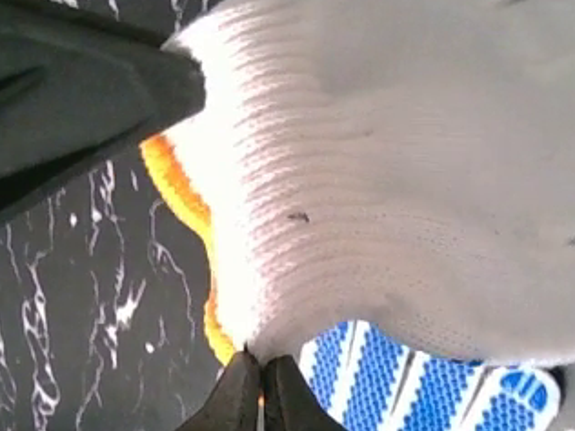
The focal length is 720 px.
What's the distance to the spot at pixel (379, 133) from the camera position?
about 166 millimetres
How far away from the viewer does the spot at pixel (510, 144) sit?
about 178 millimetres
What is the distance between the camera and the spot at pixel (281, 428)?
about 99 millimetres
